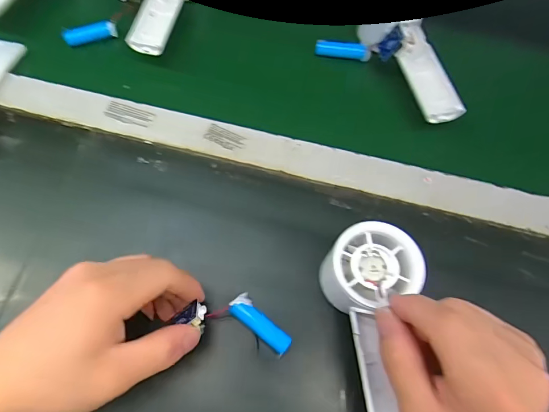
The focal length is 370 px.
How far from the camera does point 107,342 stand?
0.608ft

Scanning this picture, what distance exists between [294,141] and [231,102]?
204mm

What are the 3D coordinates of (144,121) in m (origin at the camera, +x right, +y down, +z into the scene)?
(-0.122, -0.079, 0.335)

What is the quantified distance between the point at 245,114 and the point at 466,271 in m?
0.373

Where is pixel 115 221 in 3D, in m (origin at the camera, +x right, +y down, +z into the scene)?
(-0.135, 0.013, 0.302)

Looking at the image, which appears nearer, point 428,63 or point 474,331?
point 474,331

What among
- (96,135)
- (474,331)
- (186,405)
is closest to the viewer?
(474,331)

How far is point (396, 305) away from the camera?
214 millimetres

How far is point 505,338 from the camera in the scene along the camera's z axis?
198mm

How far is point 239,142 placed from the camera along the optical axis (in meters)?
0.333

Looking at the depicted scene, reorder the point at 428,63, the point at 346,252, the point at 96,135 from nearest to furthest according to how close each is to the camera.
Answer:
the point at 346,252, the point at 96,135, the point at 428,63

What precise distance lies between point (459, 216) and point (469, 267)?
237mm

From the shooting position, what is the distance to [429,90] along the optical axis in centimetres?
35.8

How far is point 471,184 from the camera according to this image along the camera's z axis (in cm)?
33.2

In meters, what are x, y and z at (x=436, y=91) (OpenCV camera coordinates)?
(0.149, -0.106, 0.353)

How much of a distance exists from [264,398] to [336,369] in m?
0.062

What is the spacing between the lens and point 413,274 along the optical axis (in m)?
0.244

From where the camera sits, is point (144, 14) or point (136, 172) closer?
point (136, 172)

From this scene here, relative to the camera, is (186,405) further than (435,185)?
No

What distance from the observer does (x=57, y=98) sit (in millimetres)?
338

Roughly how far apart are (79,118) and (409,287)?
1.036 feet

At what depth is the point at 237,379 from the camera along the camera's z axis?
0.301 meters

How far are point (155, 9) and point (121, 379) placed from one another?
0.347 m
